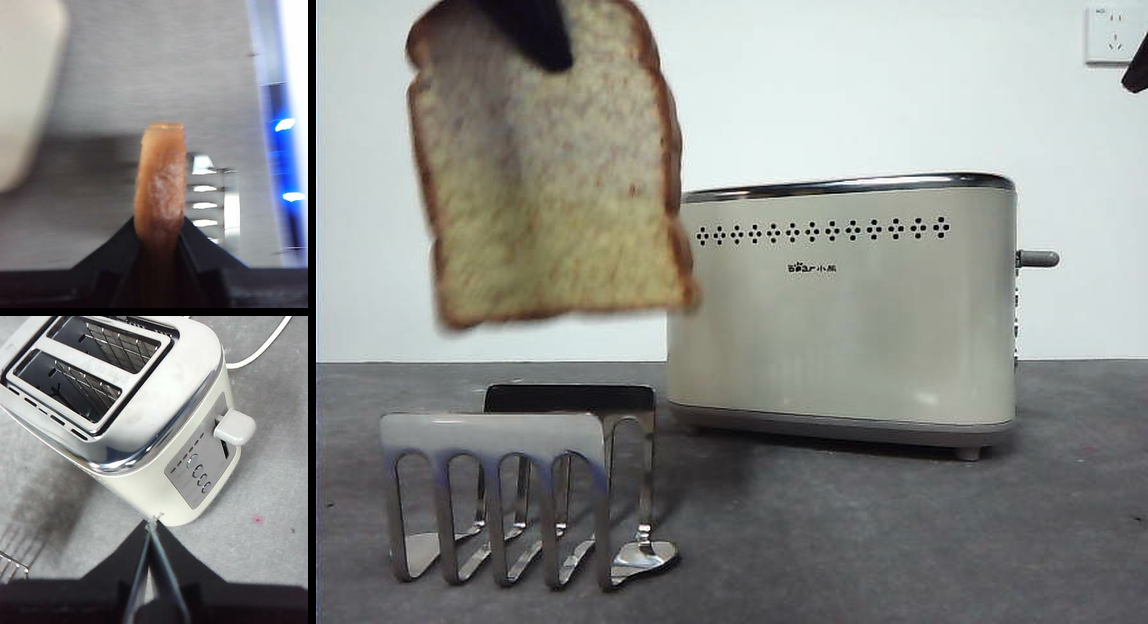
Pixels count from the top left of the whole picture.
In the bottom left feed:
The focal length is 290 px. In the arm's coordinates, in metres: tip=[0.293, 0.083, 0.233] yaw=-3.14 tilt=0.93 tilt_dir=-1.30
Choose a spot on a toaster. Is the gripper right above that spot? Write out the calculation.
Toaster: at (119, 406)
Going straight down, the gripper lands at: (221, 588)
Offset right in the image ≈ -0.042 m
Offset up in the image ≈ 0.112 m
Image right, in the arm's axes = (cos(yaw), sin(yaw)) = (cos(-3.14), sin(-3.14)) = (-1.000, -0.002)
Image up, in the arm's axes = (-sin(yaw), cos(yaw)) = (0.002, -1.000)
Move = offset right × image right + offset up × image up = -0.042 × (-1.000, -0.002) + 0.112 × (0.002, -1.000) = (0.042, -0.112) m
Target = tip + move = (0.293, 0.083) + (0.042, -0.112) = (0.335, -0.029) m
Distance to move = √(0.042² + (-0.112)²) = 0.120 m
Lined up (within 0.02 m)? 0.120 ≥ 0.02, so no
